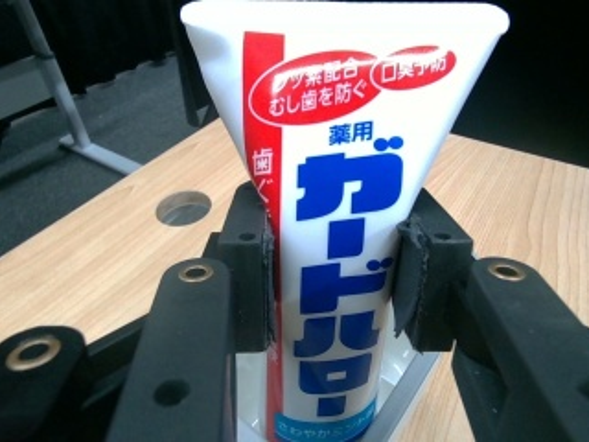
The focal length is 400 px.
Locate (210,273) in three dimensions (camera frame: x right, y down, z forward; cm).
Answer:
(-1.6, 1.0, 7.5)

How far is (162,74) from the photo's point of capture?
88.20 inches

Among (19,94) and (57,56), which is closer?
(19,94)

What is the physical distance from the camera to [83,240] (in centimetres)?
33.9

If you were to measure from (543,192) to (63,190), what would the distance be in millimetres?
1528

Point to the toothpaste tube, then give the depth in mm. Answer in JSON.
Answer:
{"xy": [337, 210], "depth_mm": 87}

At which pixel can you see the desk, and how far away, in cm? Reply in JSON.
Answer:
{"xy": [83, 267], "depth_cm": 31.5}

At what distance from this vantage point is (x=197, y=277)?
3.03 inches

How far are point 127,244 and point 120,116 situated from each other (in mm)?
1758

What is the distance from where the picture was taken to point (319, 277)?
9.3 centimetres

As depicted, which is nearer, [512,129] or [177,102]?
[512,129]

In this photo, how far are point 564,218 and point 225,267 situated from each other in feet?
1.18

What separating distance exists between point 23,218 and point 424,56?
1.58m

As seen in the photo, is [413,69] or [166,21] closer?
[413,69]

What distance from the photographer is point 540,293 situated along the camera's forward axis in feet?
0.23

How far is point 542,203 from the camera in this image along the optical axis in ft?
1.16

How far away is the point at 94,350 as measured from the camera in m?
0.07

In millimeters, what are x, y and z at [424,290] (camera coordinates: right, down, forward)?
(27, 14, 83)

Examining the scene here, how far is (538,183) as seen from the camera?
0.37 metres
